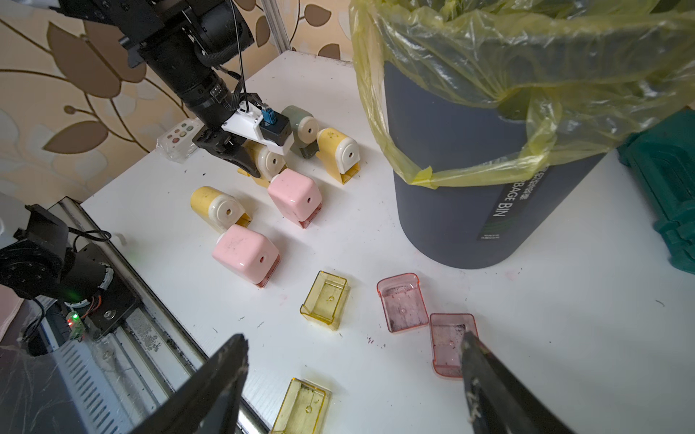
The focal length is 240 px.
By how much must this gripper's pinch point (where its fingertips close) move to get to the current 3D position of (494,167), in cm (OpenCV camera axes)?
(9.4, -7.9, 6.9)

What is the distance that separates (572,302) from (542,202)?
174 mm

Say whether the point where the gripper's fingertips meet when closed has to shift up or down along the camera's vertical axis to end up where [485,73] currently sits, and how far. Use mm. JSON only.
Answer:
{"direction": "up", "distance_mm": 119}

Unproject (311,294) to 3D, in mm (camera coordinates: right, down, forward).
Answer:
(-61, 111, 353)

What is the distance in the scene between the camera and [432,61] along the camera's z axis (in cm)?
14.2

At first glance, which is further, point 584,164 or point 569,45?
point 584,164

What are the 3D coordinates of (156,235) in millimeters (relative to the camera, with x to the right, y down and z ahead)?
(-378, 41, 465)

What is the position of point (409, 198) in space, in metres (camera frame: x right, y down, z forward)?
(0.064, -0.016, 0.280)

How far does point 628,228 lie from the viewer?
0.336 metres

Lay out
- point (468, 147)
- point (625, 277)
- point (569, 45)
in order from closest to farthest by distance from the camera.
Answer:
point (569, 45)
point (468, 147)
point (625, 277)

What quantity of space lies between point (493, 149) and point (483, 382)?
5.35 inches

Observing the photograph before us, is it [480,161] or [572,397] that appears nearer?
[480,161]

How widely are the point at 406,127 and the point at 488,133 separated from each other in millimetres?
64

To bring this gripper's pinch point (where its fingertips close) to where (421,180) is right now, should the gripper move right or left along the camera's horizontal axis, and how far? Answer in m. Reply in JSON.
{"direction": "right", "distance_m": 0.054}

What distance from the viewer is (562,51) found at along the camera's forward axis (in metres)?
0.112

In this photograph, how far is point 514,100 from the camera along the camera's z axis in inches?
5.68

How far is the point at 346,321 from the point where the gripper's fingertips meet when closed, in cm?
25.0

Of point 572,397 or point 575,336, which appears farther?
point 575,336

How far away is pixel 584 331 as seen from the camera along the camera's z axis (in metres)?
0.282

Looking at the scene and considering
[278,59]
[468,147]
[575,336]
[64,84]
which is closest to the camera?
[468,147]

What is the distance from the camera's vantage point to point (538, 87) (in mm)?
135

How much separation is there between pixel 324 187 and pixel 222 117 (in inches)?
7.65

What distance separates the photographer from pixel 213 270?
1.324 feet

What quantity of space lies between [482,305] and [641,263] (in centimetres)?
20.8

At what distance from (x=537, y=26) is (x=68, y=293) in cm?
60.7

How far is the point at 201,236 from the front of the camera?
44.7cm

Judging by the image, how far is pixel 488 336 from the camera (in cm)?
29.4
